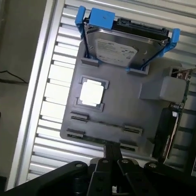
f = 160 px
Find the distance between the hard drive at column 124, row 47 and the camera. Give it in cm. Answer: 21.9
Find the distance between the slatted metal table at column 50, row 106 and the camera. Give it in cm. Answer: 34.2
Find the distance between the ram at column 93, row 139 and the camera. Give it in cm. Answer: 33.1
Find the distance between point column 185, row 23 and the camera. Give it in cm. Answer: 33.8
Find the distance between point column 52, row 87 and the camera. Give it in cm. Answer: 34.1
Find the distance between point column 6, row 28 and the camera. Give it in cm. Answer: 115.0
